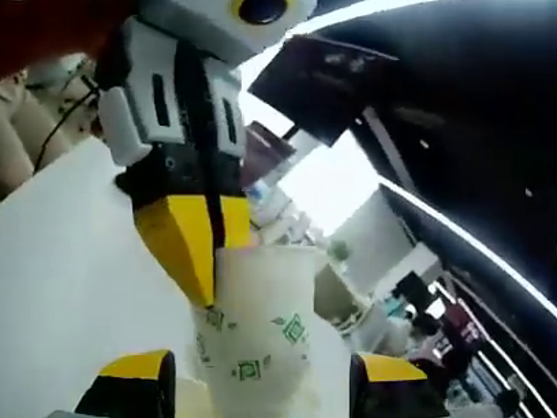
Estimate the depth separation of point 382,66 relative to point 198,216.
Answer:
63.5 cm
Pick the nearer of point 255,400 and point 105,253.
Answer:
point 255,400
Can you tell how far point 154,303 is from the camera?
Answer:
36.9 cm
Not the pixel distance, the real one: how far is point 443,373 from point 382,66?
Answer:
196.1 cm
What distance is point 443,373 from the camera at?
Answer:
155.6 cm
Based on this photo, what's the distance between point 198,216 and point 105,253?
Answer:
32.7 cm
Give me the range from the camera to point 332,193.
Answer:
557.3 cm
